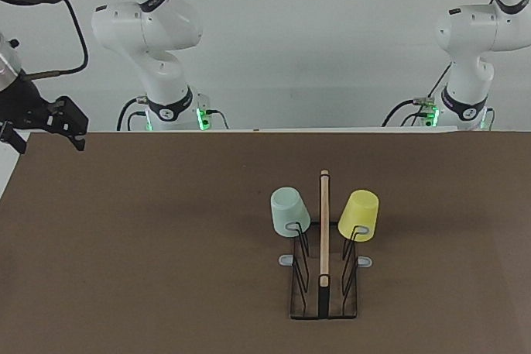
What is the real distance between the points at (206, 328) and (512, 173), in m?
0.807
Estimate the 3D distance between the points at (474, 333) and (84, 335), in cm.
75.6
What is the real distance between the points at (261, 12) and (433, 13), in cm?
60.0
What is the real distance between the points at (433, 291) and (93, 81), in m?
1.562
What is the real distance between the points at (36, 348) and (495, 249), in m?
0.950
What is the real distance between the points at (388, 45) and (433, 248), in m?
1.010
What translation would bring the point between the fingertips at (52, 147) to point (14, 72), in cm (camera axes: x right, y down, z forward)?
4.3, -6.8, -16.0
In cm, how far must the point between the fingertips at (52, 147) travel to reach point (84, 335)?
37.5
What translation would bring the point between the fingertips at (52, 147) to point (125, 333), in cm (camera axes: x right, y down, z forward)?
4.7, 33.2, 16.8
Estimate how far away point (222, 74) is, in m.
1.827
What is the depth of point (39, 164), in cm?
116.7
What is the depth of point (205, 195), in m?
1.120
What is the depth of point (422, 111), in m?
1.450
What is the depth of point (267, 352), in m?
0.903
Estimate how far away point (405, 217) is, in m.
1.096
